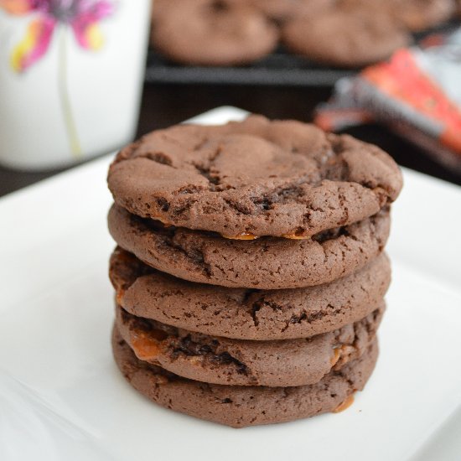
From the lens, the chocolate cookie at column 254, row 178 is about 258 mm away.
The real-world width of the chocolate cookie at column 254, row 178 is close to 74 mm.
